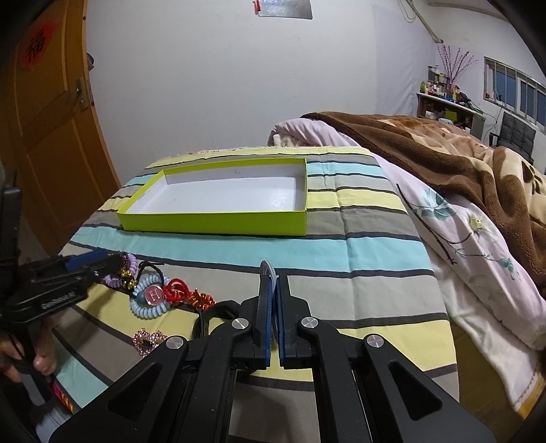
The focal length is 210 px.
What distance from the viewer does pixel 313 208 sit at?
0.885 ft

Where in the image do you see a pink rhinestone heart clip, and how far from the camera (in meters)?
[149, 340], 0.136 meters

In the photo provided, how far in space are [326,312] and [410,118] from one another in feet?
3.53

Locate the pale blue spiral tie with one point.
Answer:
[148,311]

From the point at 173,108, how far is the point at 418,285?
1.42 meters

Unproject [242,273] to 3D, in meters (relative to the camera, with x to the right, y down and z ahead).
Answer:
(-0.028, 0.044, 0.201)

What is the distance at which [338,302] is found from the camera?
16.6cm

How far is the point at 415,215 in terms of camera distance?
0.34 m

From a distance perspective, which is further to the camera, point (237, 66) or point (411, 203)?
point (237, 66)

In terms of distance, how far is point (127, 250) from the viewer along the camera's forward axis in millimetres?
241

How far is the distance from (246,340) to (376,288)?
141mm

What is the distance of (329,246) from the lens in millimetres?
216

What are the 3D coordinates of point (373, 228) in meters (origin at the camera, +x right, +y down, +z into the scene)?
(0.120, -0.001, 0.225)

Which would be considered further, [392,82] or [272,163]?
[392,82]

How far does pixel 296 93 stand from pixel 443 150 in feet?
3.57

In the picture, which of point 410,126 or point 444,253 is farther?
point 410,126

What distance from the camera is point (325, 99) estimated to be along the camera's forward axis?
132.3 centimetres

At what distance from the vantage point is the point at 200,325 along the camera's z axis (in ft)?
0.50

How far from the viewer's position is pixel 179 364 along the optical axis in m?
0.06
